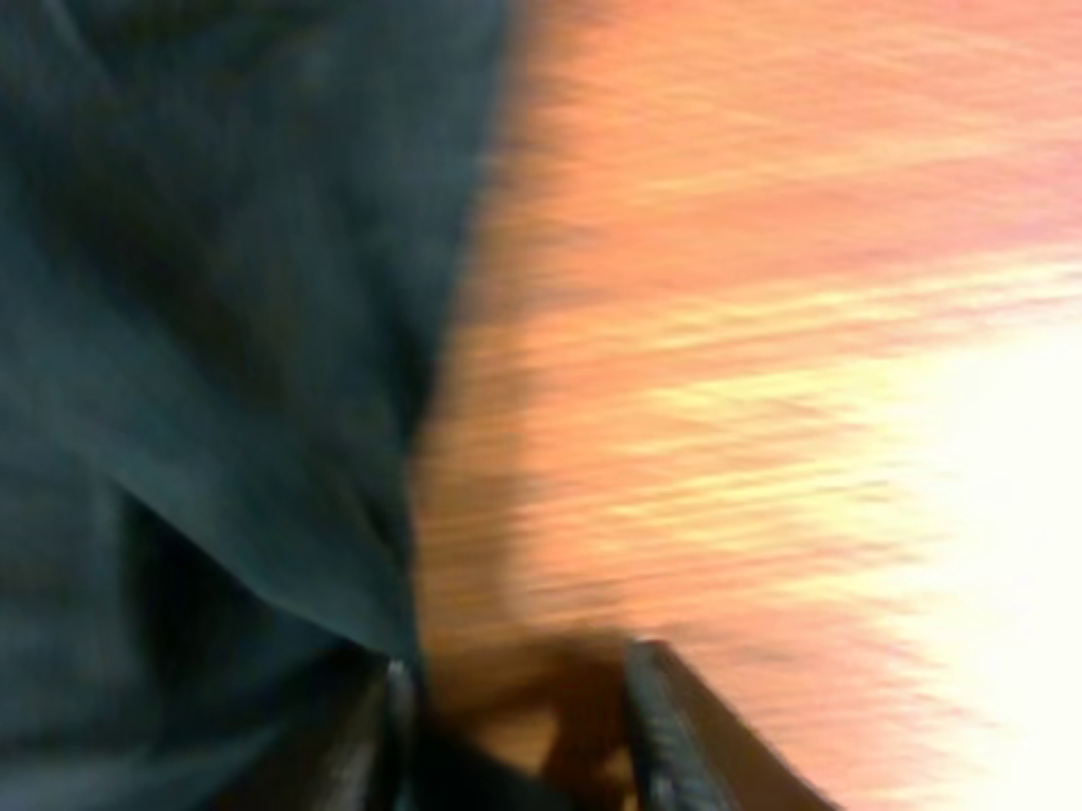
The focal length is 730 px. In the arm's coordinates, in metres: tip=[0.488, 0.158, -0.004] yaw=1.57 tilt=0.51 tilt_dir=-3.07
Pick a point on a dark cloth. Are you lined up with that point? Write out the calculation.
Dark cloth: at (138, 188)
Spot straight below the gripper: (519, 668)
Offset right in the image ≈ -0.053 m
Offset up in the image ≈ 0.064 m
Image right, in the arm's axes = (cos(yaw), sin(yaw)) = (cos(1.57), sin(1.57)) = (0.001, 1.000)
Image up, in the arm's axes = (-sin(yaw), cos(yaw)) = (-1.000, 0.001)
Move = offset right × image right + offset up × image up = -0.053 × (0.001, 1.000) + 0.064 × (-1.000, 0.001) = (-0.064, -0.053) m
Goal = tip + move = (0.488, 0.158) + (-0.064, -0.053) = (0.424, 0.105) m
Distance to move = √((-0.064)² + (-0.053)²) = 0.083 m
Lined up (within 0.02 m)? 0.083 ≥ 0.02, so no
